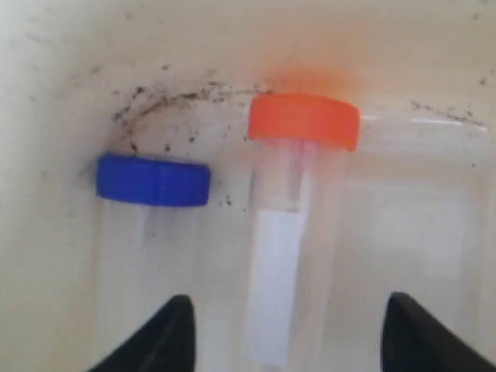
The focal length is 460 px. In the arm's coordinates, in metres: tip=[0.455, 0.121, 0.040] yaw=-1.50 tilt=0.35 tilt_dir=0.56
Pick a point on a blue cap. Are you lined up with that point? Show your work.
Blue cap: at (146, 181)
Where the gripper would land: (307, 289)
Error right in the image ~ -0.051 m
Error up in the image ~ 0.036 m
Image right, in the arm's axes = (cos(yaw), sin(yaw)) = (cos(-1.50), sin(-1.50)) = (0.071, -0.997)
Image up, in the arm's axes = (-sin(yaw), cos(yaw)) = (0.997, 0.071)
Move = error right * image right + error up * image up = -0.051 * (0.071, -0.997) + 0.036 * (0.997, 0.071) = (0.032, 0.053) m
New position = tip + move = (0.455, 0.121) + (0.032, 0.053) = (0.487, 0.174) m
Distance to move = sqrt(0.032**2 + 0.053**2) = 0.062 m
Lined up (within 0.02 m)? 0.062 >= 0.02, so no
